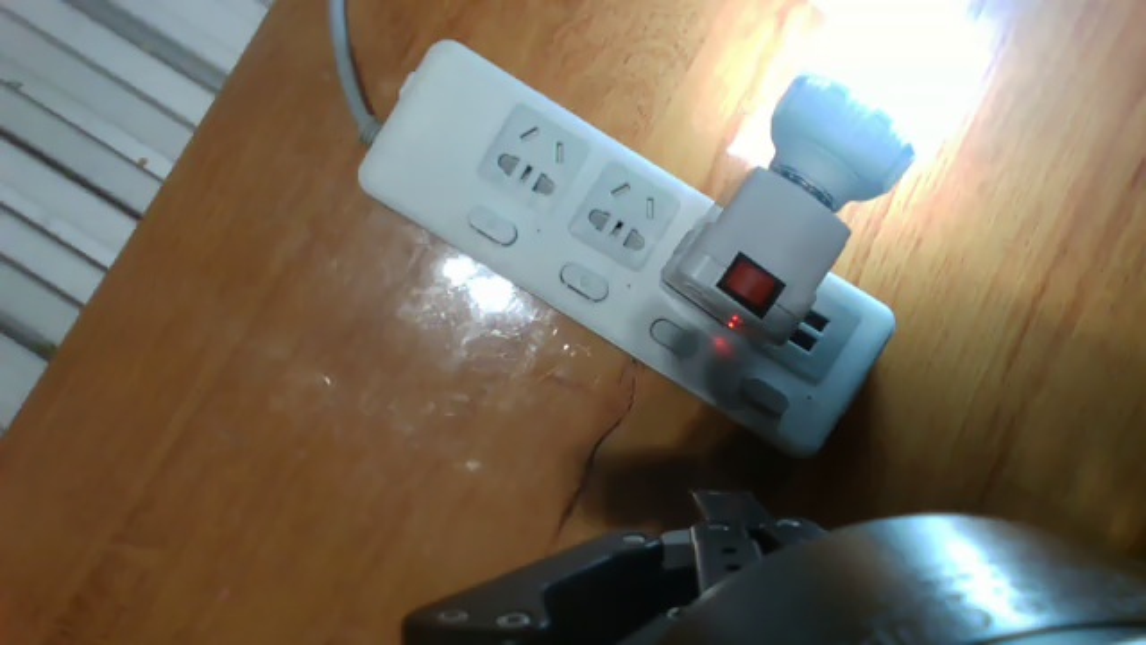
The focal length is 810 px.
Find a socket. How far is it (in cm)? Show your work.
Position in the image: (627, 212)
Edge pixels: (587, 193), (659, 237)
Apparent size = sqrt((659 - 587)^2 + (237 - 193)^2) = 84 px
True size ≈ 3.4 cm
Depth = focal length * true size / apparent size = 810 * 3.4 / 84 = 32.8 cm
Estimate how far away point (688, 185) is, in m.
0.332
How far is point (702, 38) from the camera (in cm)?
36.0
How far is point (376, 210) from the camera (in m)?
0.361
